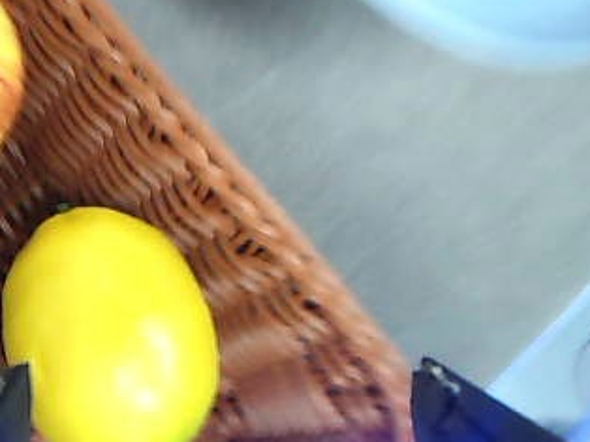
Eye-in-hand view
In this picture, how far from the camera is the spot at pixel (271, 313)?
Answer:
25.3 centimetres.
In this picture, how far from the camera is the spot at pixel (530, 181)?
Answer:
35.5 centimetres.
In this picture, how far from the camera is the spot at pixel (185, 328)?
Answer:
22.6 centimetres.
